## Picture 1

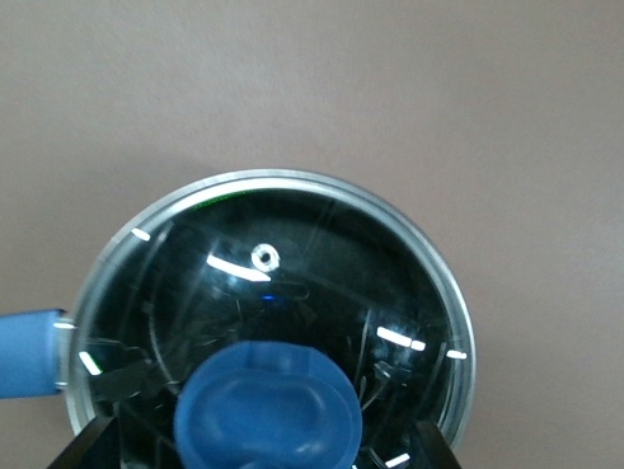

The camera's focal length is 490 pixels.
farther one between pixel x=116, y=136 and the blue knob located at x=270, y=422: pixel x=116, y=136
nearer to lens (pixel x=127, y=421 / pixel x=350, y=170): pixel x=127, y=421
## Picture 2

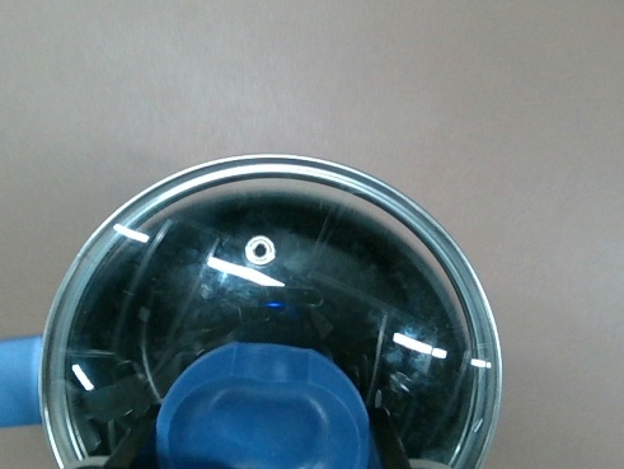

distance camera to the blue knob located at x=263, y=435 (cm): 14
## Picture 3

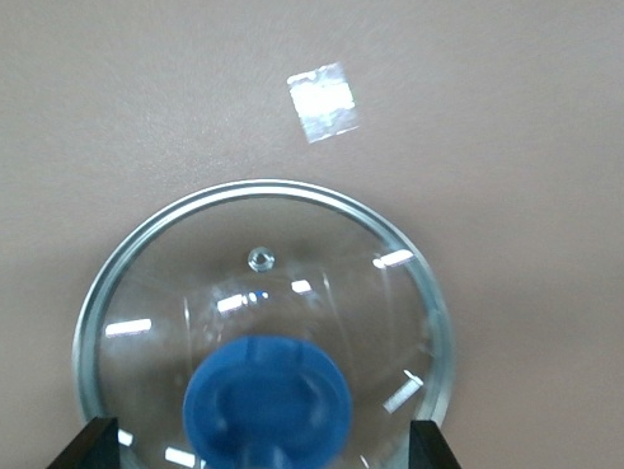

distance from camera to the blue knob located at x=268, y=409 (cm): 19
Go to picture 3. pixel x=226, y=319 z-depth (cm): 22
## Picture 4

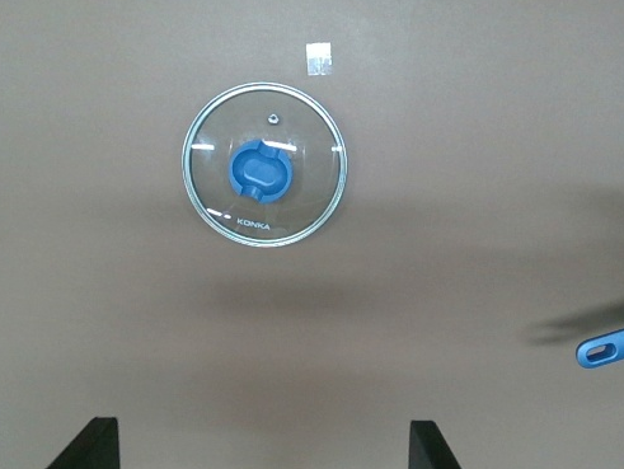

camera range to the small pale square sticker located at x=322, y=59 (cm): 49
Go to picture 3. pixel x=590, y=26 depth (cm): 23
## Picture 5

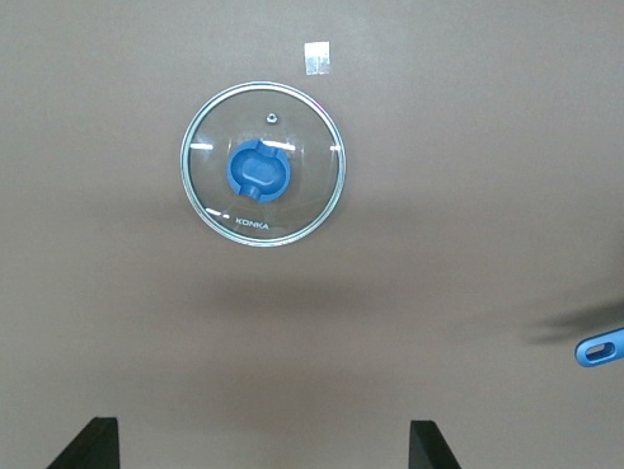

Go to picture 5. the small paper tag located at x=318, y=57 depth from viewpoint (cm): 49
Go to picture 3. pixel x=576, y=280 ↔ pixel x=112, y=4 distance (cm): 25
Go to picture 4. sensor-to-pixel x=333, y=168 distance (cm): 52
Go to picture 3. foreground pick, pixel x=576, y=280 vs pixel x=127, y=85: pixel x=127, y=85
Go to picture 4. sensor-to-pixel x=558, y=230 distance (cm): 54
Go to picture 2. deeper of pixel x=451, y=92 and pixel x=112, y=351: pixel x=451, y=92
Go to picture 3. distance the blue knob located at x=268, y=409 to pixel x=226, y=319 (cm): 5
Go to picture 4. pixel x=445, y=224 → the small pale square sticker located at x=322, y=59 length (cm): 22
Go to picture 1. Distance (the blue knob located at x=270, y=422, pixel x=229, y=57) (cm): 20
